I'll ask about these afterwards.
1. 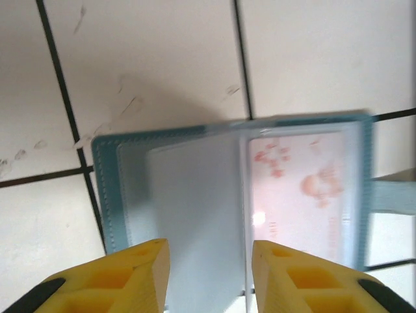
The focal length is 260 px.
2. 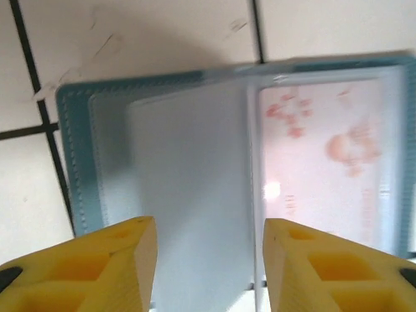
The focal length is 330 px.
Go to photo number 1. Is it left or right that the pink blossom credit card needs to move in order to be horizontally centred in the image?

left

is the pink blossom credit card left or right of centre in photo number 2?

right

